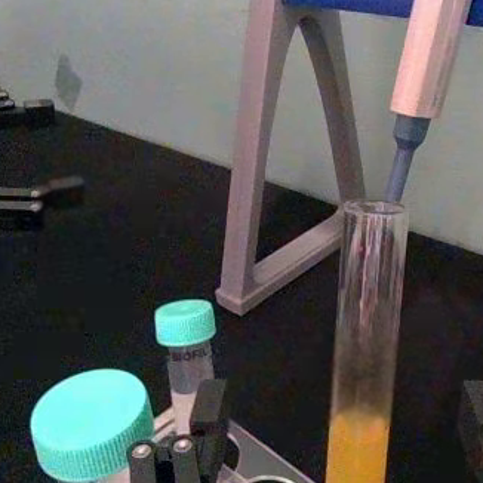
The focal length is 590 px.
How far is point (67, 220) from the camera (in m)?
0.532
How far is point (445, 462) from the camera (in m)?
0.301
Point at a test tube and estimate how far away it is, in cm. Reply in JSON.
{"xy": [375, 224], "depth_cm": 15.0}
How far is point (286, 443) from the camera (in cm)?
31.0
